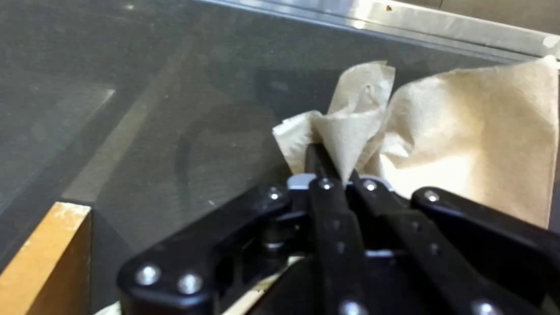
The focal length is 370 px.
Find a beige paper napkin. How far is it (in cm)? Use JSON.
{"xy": [461, 137], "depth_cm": 16.6}
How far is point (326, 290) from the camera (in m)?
0.073
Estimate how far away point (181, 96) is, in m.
0.183
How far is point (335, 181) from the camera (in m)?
0.130
